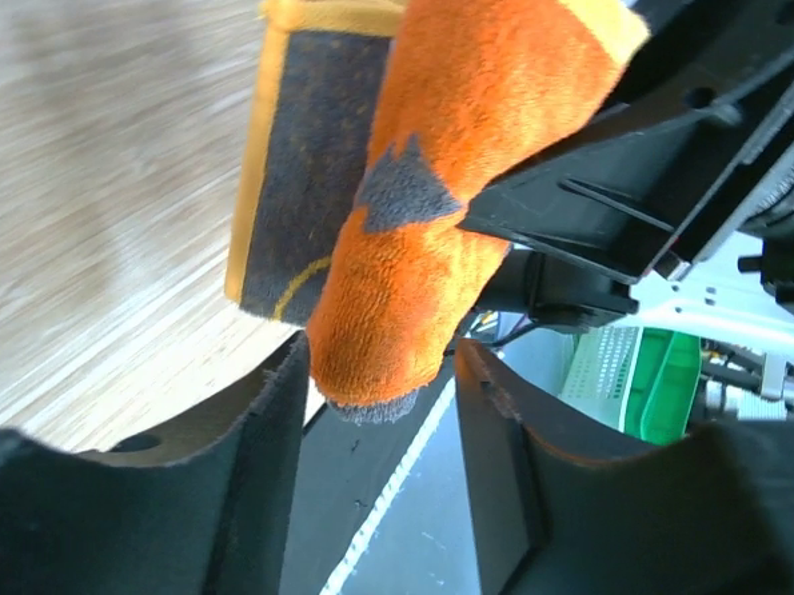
the orange towel at [513, 44] from gripper fingertips (cm) ... 8
